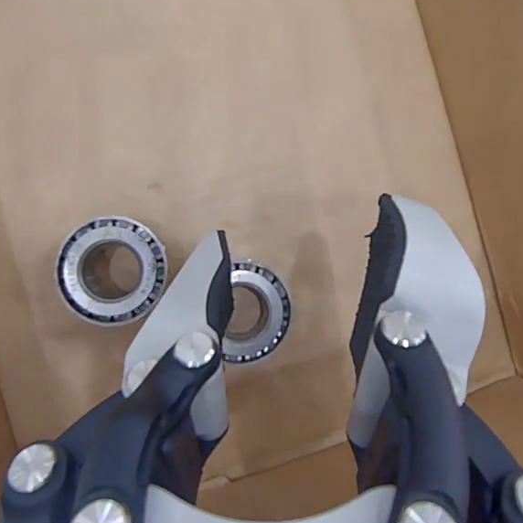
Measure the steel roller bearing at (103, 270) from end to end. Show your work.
Real span ≈ 3.7 cm
Endpoints: (56, 270), (166, 270)
Span in pixels = 166 - 56 = 110 px
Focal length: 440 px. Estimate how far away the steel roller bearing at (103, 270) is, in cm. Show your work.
Distance from the camera = focal length × real span / span in pixels = 440 × 3.7 / 110 = 14.8 cm
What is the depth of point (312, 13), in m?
0.175
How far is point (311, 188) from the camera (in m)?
0.173
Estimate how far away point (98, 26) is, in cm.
16.5
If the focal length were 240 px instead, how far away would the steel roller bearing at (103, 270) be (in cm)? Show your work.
Distance from the camera = focal length × real span / span in pixels = 240 × 3.7 / 110 = 8.1 cm
